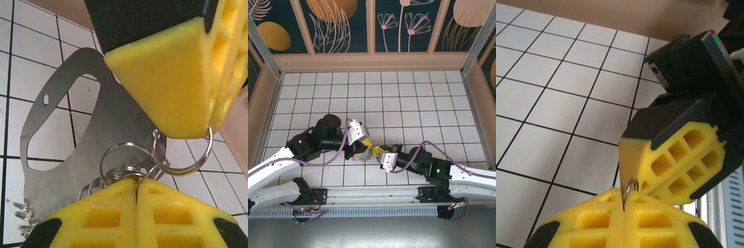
Q: What would it take, sideways and vertically, for the arm to point at the keys seen at (x=24, y=214)?
A: left 4.7 inches, down 6.2 inches
Q: In gripper-forward terms, how far away is the keys seen at (x=24, y=214) from the tips?
A: around 4.6 inches
